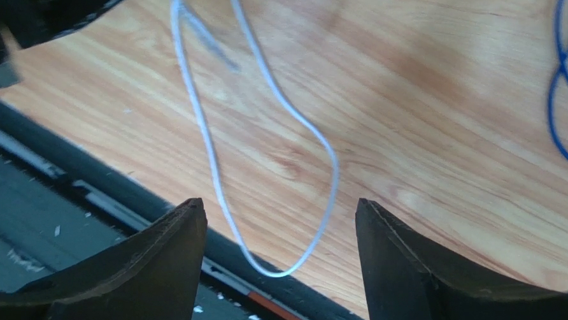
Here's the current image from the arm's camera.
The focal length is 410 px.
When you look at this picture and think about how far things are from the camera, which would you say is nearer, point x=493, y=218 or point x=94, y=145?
Point x=493, y=218 is closest.
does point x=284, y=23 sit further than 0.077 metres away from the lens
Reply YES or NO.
YES
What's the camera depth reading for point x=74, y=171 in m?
0.261 metres.
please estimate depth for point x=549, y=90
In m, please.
Point x=549, y=90 sits about 0.156 metres away.
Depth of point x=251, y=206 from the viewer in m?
Its depth is about 0.217 metres.
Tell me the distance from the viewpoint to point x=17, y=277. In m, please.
It's about 0.297 metres away.
